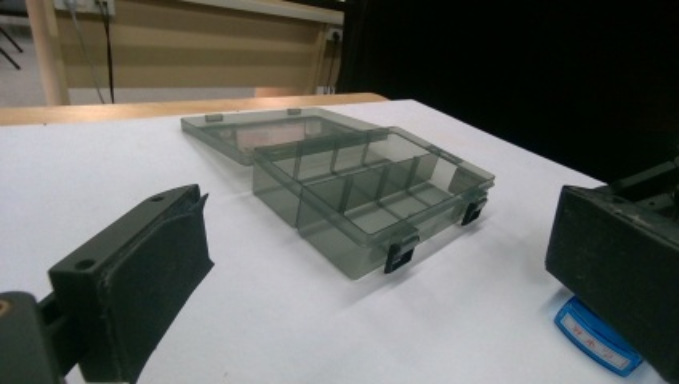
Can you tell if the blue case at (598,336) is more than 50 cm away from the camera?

no

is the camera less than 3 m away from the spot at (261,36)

yes

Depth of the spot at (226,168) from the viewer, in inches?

13

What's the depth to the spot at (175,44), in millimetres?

1401

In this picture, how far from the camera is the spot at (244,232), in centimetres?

25

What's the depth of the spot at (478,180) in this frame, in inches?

14

